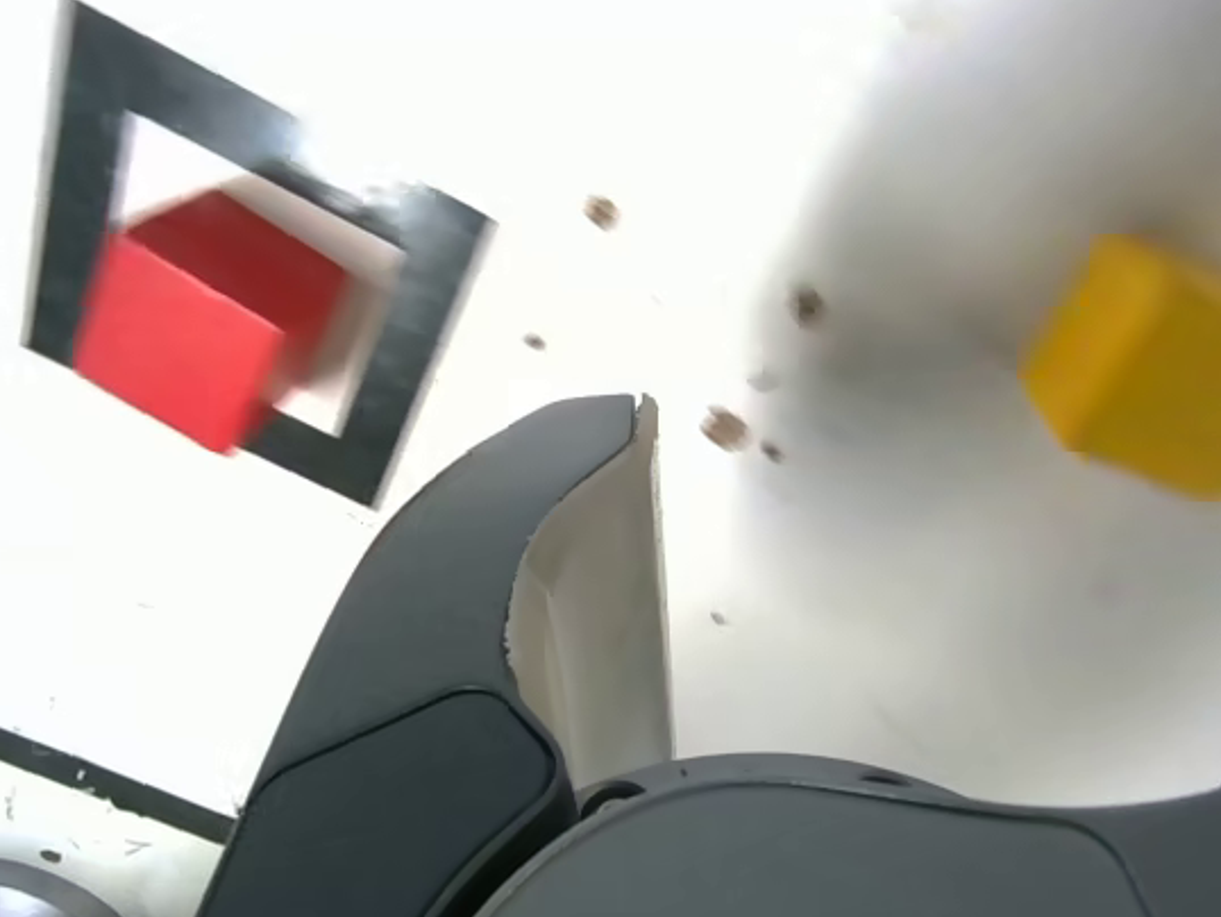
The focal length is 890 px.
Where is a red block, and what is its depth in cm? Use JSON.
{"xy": [212, 305], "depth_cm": 18.9}
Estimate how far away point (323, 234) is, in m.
0.221
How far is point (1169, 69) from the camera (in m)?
0.184
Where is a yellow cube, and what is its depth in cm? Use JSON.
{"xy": [1165, 373], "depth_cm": 17.9}
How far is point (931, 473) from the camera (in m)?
0.237
